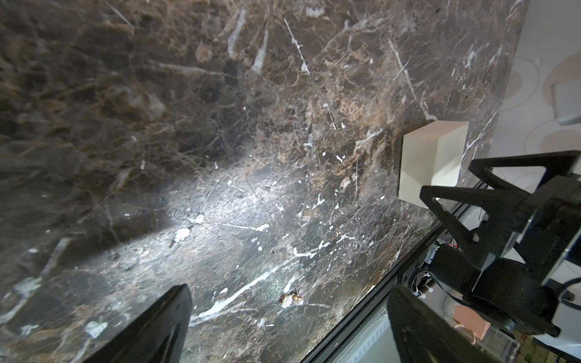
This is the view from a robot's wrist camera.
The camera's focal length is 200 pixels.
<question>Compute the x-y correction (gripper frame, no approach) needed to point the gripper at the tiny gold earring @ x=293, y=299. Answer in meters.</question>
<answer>0.005 m right and 0.100 m down</answer>
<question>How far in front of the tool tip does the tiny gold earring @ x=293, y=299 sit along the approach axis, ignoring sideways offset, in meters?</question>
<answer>0.067 m</answer>
